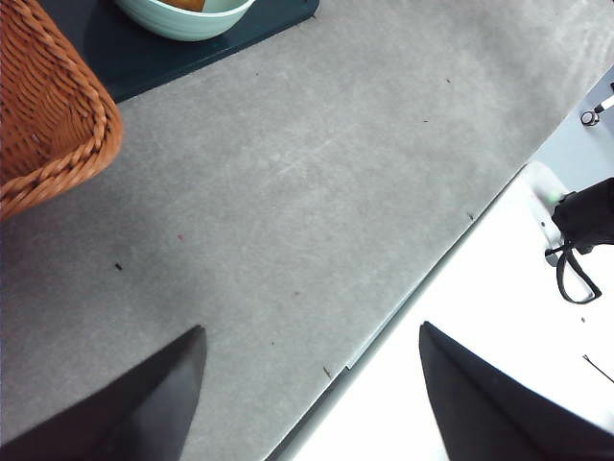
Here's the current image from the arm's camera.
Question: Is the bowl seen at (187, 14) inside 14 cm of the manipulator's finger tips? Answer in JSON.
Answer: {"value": false}

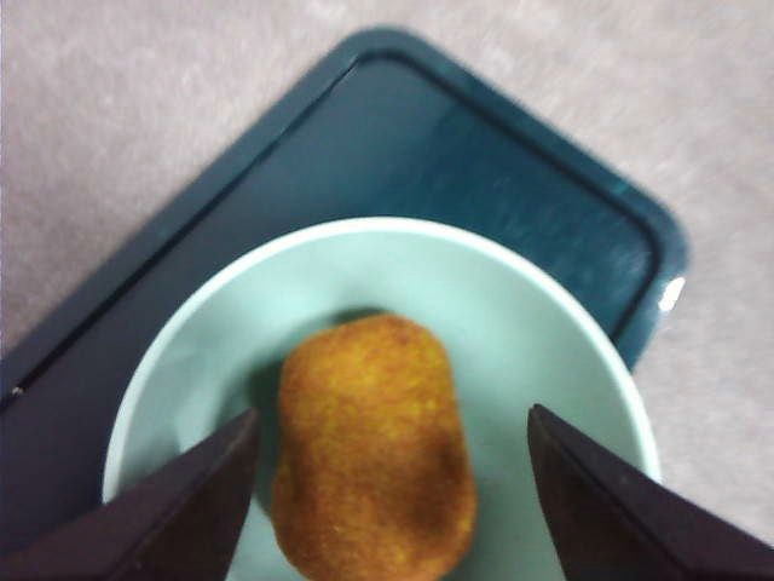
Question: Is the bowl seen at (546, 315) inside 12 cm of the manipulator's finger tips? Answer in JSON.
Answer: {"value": true}

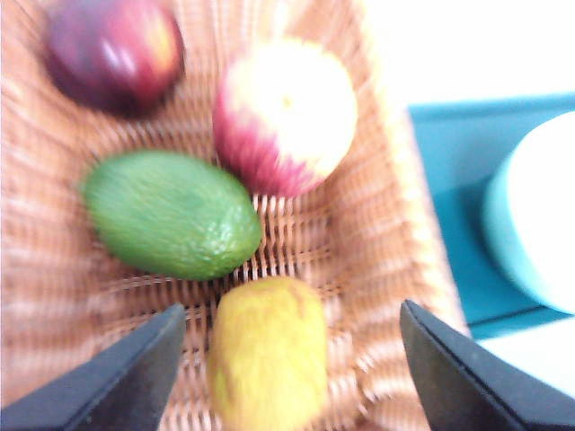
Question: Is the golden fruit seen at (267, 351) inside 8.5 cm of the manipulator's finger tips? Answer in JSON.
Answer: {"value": true}

